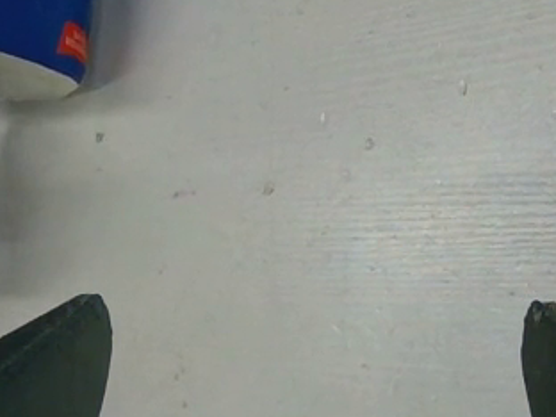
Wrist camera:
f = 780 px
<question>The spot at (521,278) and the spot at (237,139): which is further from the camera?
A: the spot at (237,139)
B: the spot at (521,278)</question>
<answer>A</answer>
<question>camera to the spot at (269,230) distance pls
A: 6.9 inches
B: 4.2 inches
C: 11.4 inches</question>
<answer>C</answer>
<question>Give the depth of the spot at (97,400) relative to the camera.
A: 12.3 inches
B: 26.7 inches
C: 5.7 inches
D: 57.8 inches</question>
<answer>C</answer>
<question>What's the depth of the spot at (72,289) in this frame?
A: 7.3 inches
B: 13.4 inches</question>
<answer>B</answer>
